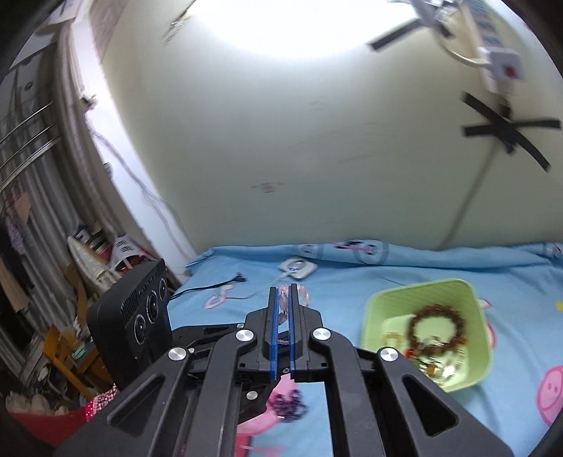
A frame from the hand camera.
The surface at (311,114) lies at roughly 32 centimeters from the camera.
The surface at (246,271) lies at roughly 61 centimeters from the camera.
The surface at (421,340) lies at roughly 24 centimeters from the camera.
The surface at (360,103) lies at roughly 27 centimeters from the camera.
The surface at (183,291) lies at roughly 66 centimeters from the camera.
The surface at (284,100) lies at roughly 33 centimeters from the camera.
